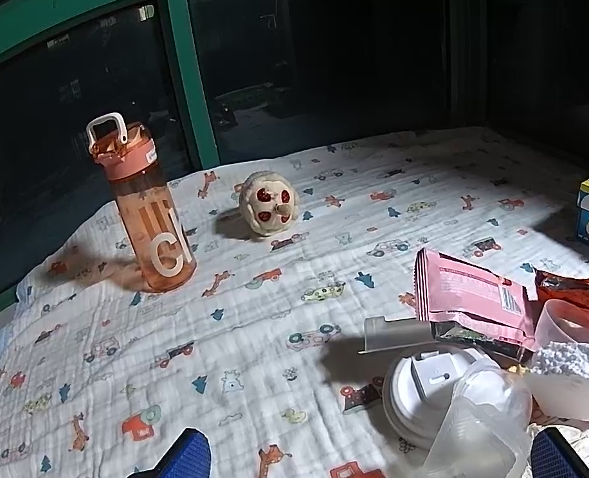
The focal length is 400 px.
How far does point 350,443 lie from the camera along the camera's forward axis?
0.867 ft

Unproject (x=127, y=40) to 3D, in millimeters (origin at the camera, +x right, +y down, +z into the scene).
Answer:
(-293, -348, 573)

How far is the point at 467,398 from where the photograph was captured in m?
0.222

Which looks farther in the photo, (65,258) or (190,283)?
(65,258)

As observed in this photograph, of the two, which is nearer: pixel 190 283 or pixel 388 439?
pixel 388 439

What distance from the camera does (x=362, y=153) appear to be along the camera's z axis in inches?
30.60

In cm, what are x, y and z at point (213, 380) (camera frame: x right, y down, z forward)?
(-7.9, 12.8, 34.9)

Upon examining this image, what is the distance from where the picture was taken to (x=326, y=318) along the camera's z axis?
394 millimetres

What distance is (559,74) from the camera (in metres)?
0.635

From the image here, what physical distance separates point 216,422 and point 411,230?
0.346 metres

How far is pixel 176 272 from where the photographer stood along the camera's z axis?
494 millimetres

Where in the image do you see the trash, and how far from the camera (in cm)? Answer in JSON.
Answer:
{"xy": [484, 372], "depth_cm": 23.5}

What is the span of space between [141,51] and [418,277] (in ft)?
1.949

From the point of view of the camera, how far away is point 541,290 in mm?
299

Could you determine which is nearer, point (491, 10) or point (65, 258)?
point (65, 258)

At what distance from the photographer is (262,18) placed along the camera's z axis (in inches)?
25.46

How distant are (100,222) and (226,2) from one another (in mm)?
439

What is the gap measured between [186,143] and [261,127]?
14.4 centimetres
